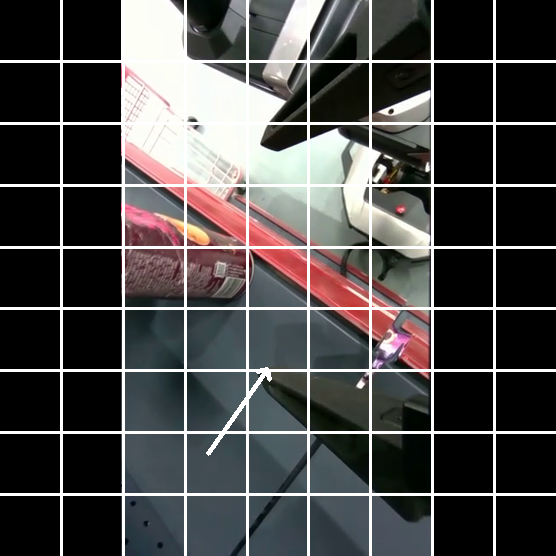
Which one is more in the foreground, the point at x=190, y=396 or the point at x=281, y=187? The point at x=190, y=396.
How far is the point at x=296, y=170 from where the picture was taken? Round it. Roughly 127 cm.
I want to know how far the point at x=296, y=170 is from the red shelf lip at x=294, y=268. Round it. ~110 cm
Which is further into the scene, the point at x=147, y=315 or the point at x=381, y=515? The point at x=147, y=315 is further.
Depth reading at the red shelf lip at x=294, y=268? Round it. It's 29 cm away.
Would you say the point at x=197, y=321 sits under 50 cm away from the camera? Yes.
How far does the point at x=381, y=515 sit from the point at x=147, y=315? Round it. Around 30 cm.
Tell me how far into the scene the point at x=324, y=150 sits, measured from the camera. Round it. Around 124 cm.
